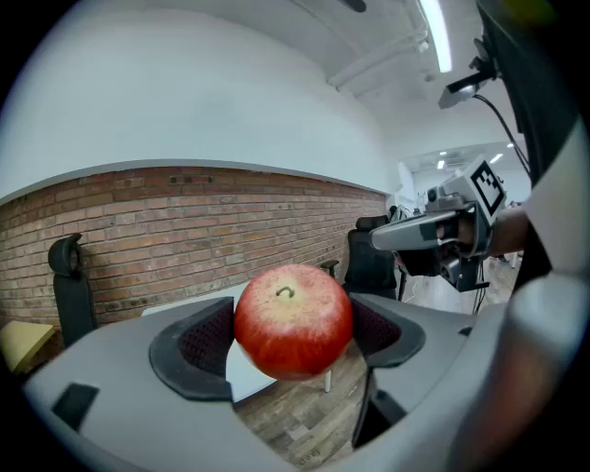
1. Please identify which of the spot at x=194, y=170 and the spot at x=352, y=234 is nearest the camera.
spot at x=194, y=170
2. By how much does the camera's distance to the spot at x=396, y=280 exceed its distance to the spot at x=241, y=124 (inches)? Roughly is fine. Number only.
18
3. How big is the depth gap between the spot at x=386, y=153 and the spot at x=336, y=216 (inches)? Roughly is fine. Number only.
38
